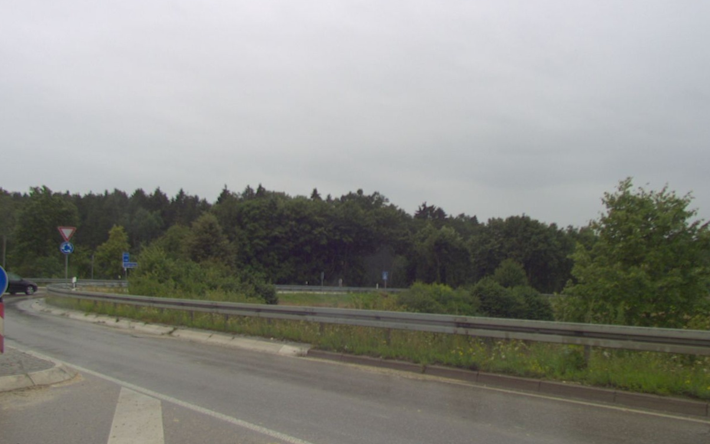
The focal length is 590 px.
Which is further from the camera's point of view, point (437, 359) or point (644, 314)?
point (644, 314)

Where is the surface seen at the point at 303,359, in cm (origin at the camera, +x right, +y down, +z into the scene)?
(-104, 267, 1154)

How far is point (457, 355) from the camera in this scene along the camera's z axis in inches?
393

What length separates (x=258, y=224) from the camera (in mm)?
77968

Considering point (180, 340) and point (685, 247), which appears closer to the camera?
point (685, 247)

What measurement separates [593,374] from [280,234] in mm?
70280

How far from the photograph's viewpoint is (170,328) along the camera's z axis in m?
17.1

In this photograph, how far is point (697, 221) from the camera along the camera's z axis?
1266 centimetres

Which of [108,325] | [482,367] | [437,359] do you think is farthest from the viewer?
[108,325]

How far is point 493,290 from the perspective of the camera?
6548 cm

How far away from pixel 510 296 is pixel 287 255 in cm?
2942

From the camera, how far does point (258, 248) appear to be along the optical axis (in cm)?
7640

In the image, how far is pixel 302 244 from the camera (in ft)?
259

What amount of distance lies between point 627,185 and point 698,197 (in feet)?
4.68

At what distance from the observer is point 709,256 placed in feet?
42.0

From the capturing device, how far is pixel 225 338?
47.4ft

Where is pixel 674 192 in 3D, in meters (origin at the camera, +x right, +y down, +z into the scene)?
(6.93, -0.60, 13.24)

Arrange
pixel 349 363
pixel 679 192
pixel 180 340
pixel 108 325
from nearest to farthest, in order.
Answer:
pixel 349 363
pixel 679 192
pixel 180 340
pixel 108 325

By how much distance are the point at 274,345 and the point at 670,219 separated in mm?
8756

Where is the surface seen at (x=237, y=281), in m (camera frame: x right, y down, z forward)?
(-7.59, 3.72, 37.43)

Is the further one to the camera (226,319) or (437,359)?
(226,319)

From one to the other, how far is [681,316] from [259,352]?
29.3 ft

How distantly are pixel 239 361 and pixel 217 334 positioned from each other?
466 centimetres
